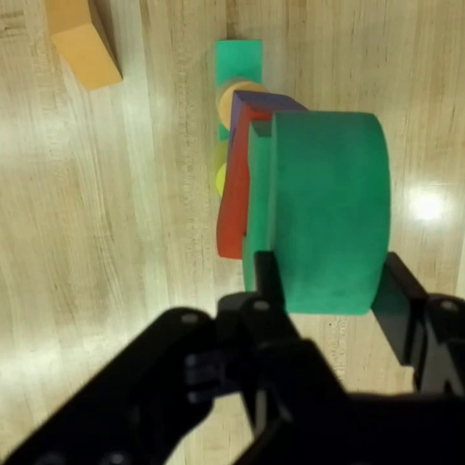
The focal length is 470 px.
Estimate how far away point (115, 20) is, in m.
0.45
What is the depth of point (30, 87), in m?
0.47
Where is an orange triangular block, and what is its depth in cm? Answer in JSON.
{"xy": [84, 48], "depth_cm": 42.1}
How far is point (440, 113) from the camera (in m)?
0.52
